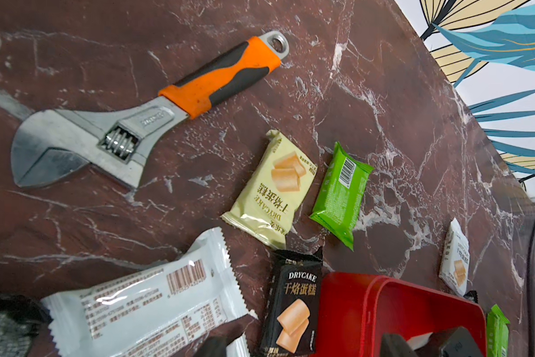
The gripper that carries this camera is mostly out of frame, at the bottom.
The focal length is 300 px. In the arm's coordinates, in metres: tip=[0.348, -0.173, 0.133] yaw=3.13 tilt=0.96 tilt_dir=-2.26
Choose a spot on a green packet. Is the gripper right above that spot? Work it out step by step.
Green packet: pixel (346, 179)
Going straight down, the gripper lands at: (181, 304)
Gap right in the image: about 0.140 m
Gap up in the image: about 0.088 m
Image right, in the arm's axes = (cos(yaw), sin(yaw)) = (cos(3.13), sin(3.13)) = (-1.000, 0.012)
Image up, in the arm's axes = (-sin(yaw), cos(yaw)) = (-0.012, -1.000)
Move = gap right * image right + gap up * image up = 0.140 * (-1.000, 0.012) + 0.088 * (-0.012, -1.000) = (-0.141, -0.086) m
Target = tip + move = (0.348, -0.173) + (-0.141, -0.086) = (0.207, -0.259) m
Length of the move = sqrt((-0.141)^2 + (-0.086)^2) = 0.165 m
Lined up (within 0.02 m)? 0.165 >= 0.02, so no
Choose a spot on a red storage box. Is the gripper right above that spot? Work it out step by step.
Red storage box: pixel (370, 305)
Going straight down, the gripper lands at: (181, 304)
Gap right in the image: about 0.116 m
Gap up in the image: about -0.008 m
Image right, in the arm's axes = (cos(yaw), sin(yaw)) = (cos(3.13), sin(3.13)) = (-1.000, 0.012)
Image up, in the arm's axes = (-sin(yaw), cos(yaw)) = (-0.012, -1.000)
Move = gap right * image right + gap up * image up = 0.116 * (-1.000, 0.012) + (-0.008) * (-0.012, -1.000) = (-0.116, 0.009) m
Target = tip + move = (0.348, -0.173) + (-0.116, 0.009) = (0.232, -0.164) m
Length of the move = sqrt((-0.116)^2 + 0.009^2) = 0.116 m
Lined up (within 0.02 m)? 0.116 >= 0.02, so no
